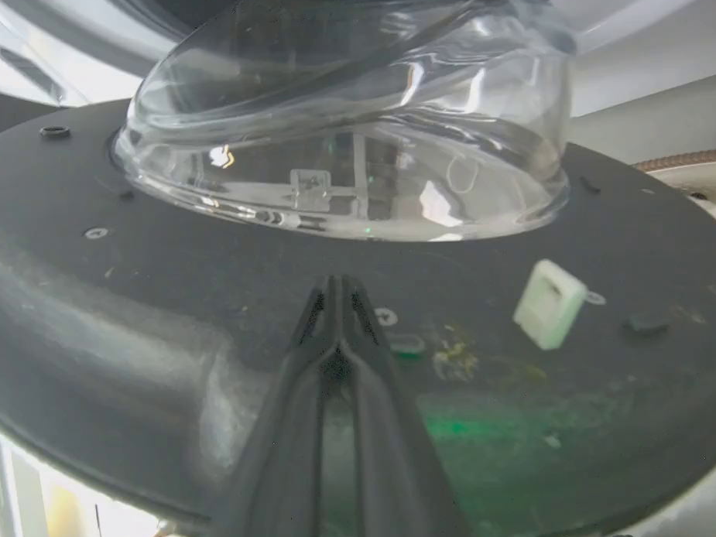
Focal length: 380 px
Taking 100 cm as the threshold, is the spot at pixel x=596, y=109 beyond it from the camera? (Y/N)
N.

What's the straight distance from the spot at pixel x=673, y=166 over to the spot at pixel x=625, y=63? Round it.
Close to 11 cm.

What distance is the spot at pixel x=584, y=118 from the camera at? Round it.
Depth: 58 cm.

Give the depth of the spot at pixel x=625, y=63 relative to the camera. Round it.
The spot at pixel x=625, y=63 sits about 38 cm away.

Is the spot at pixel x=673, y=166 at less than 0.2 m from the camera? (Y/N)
N.

